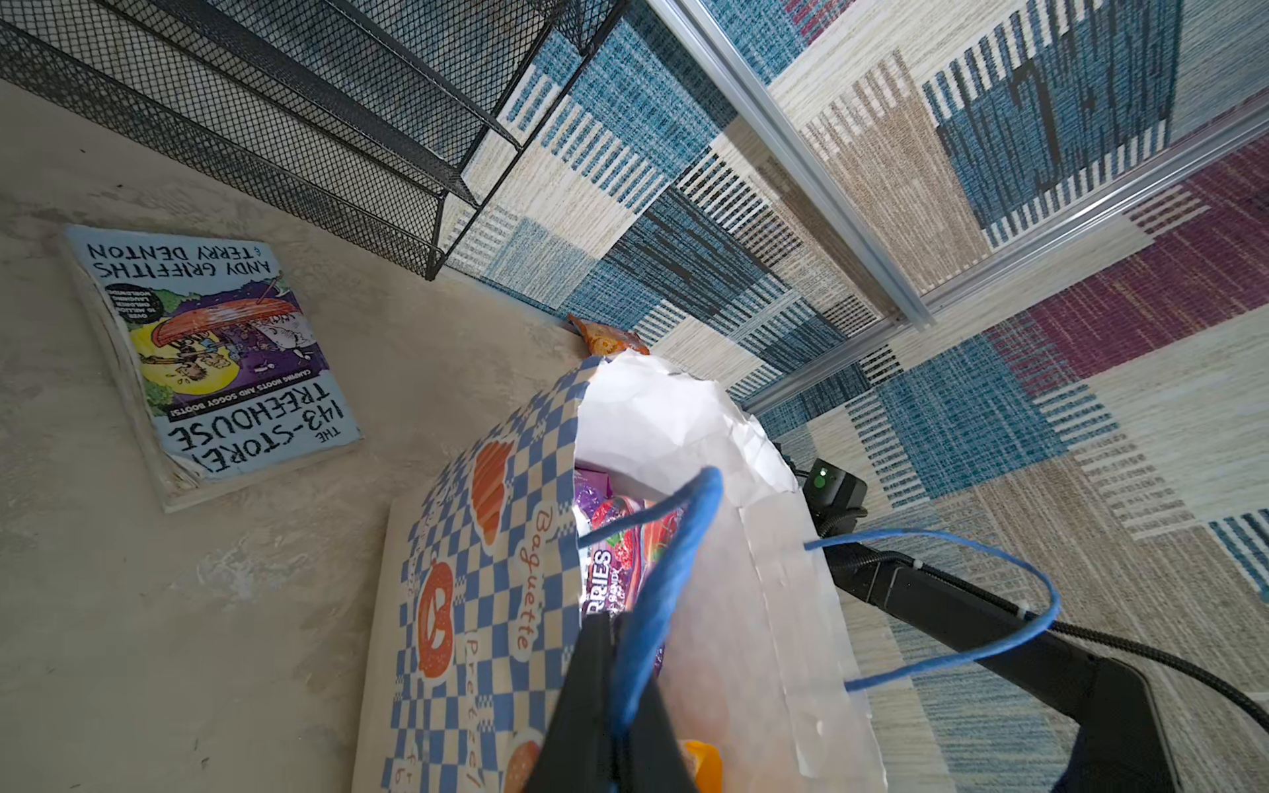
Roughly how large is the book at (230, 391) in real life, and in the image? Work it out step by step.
Physical span: about 20.2 cm
Edge pixels: (169, 235), (264, 477)
Span in pixels = sqrt((264 - 169)^2 + (477 - 235)^2) = 260 px
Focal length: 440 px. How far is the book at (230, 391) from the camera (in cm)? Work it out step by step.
Distance = focal length * physical span / span in pixels = 440 * 20.2 / 260 = 34.2 cm
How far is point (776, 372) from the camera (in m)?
0.977
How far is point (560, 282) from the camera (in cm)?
67.5
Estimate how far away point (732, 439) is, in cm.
32.1
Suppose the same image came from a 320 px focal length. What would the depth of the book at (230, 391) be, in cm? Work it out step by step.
Distance = focal length * physical span / span in pixels = 320 * 20.2 / 260 = 24.9 cm
